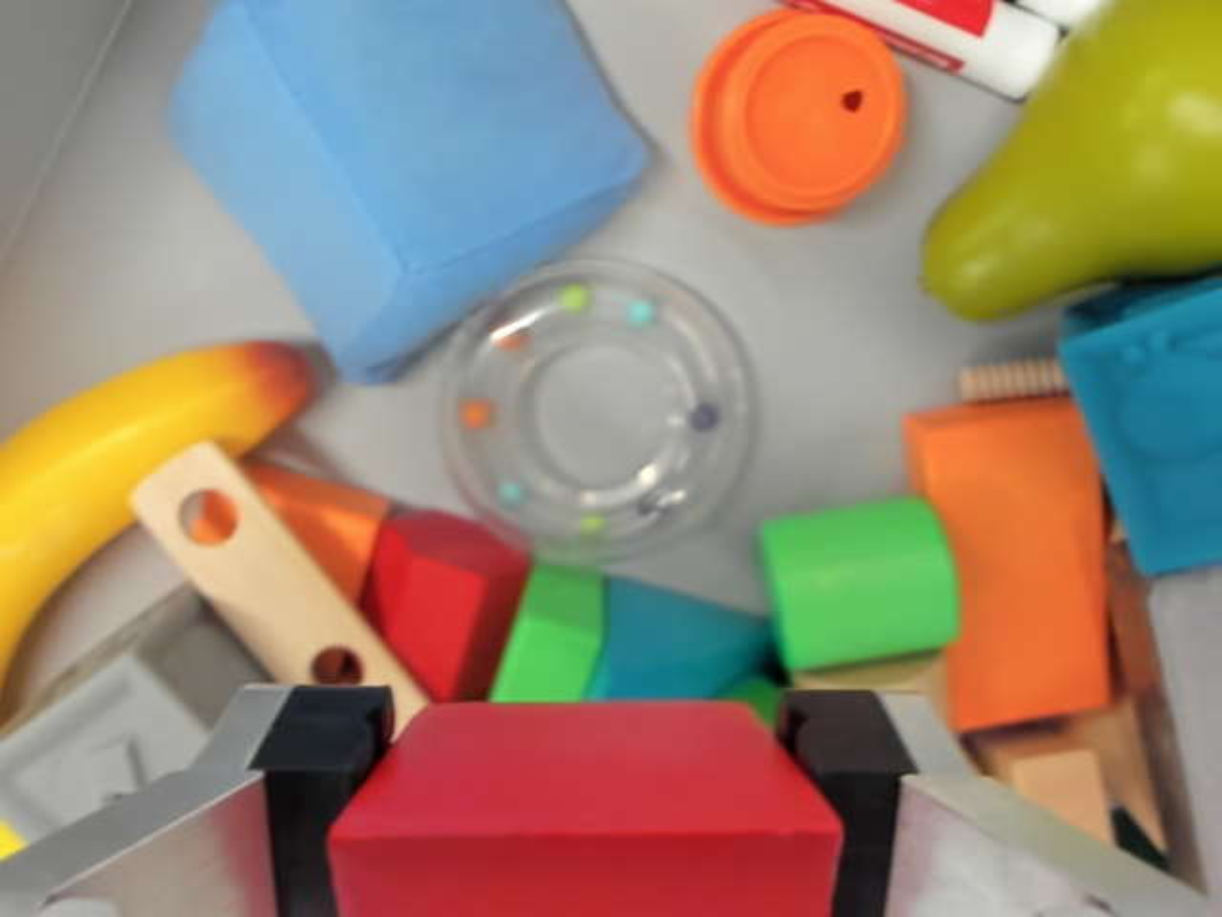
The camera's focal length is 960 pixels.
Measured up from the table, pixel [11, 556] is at 3.2 centimeters.
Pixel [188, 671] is 6.3 centimeters above the table.
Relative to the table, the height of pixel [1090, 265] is 4.0 centimeters.
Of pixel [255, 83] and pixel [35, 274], pixel [255, 83] is higher.
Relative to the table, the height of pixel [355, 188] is 4.7 centimeters.
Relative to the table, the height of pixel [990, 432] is 2.1 centimeters.
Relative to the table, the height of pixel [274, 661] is 4.3 centimeters.
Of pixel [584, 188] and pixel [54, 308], pixel [54, 308] is lower.
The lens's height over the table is 26.1 centimeters.
